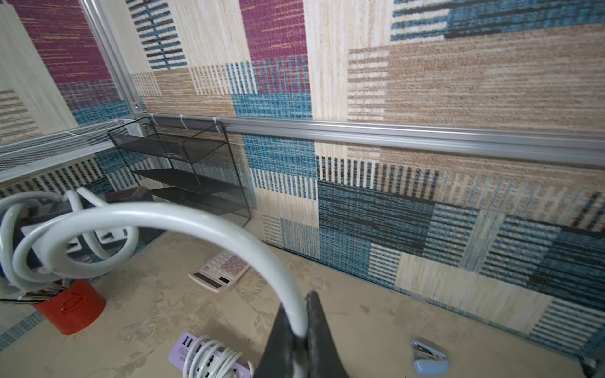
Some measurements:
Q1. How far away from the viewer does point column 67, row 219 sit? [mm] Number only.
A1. 69

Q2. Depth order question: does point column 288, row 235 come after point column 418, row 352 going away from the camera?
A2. yes

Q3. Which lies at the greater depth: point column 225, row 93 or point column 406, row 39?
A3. point column 225, row 93

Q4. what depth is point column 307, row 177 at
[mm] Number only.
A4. 542

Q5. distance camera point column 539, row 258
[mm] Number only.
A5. 364

